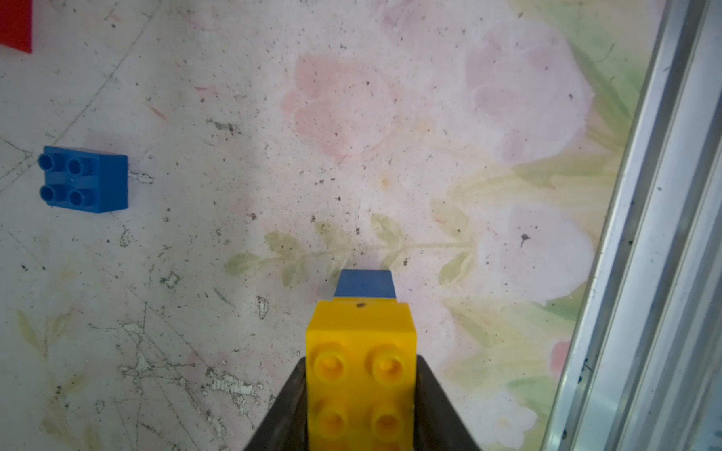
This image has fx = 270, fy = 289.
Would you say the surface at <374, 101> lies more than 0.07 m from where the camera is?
Yep
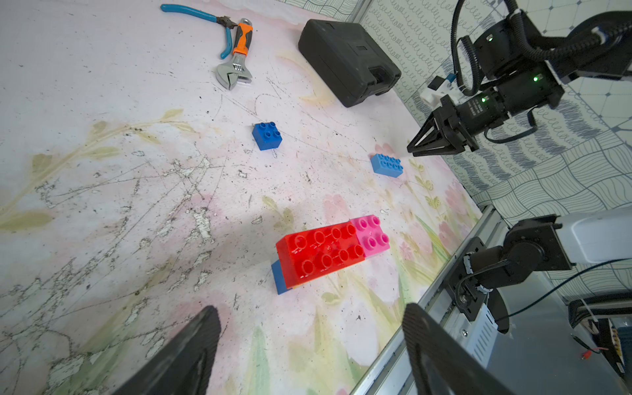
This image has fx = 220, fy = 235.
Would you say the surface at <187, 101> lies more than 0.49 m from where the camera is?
Nope
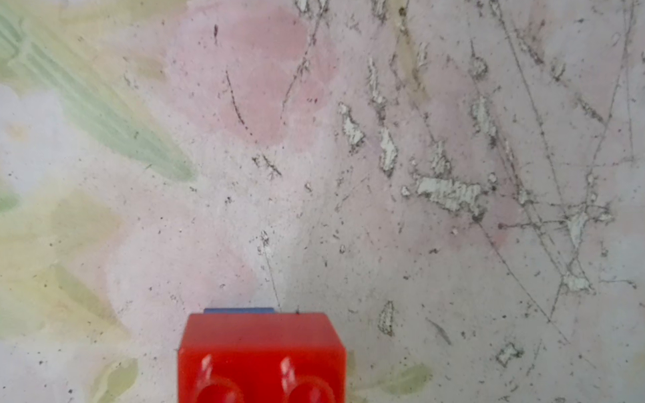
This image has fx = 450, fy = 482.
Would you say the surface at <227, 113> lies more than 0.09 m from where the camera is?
Yep
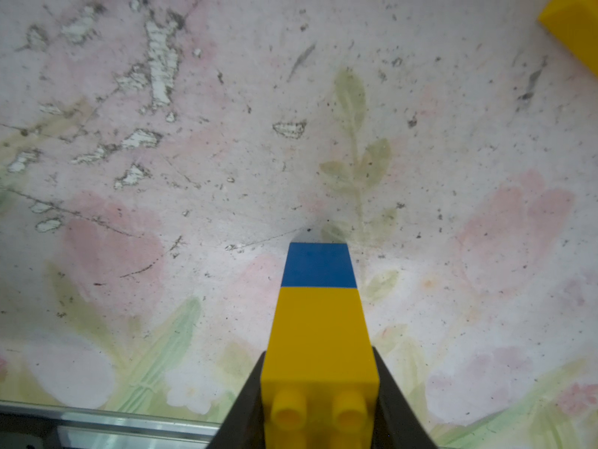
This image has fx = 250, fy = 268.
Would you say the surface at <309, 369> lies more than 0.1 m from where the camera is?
Nope
